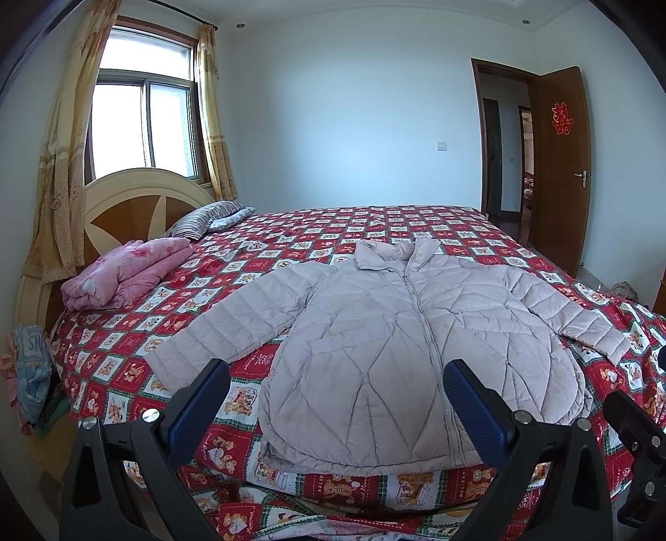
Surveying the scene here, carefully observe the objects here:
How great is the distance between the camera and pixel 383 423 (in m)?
0.279

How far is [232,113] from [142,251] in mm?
2249

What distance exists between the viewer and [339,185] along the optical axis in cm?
241.9

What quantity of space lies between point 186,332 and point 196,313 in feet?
0.476

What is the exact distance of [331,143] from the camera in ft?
7.348

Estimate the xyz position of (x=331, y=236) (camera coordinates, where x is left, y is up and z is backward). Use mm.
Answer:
(16, 210, -1067)

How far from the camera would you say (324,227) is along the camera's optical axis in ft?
3.962

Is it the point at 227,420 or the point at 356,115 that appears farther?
the point at 356,115

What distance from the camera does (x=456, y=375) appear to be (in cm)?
9.5

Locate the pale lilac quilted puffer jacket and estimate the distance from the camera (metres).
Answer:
(387,346), 0.378 metres

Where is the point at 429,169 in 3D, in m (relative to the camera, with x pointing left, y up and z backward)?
(-0.915, 1.144, -2.204)

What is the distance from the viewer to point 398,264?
0.708 meters

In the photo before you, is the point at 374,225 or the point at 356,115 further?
the point at 356,115

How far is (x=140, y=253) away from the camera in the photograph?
2.497ft

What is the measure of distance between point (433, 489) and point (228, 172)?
237.3cm

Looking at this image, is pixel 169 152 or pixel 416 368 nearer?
pixel 416 368

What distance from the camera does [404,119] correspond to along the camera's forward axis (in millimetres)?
2011

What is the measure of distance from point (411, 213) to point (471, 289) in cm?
100.6
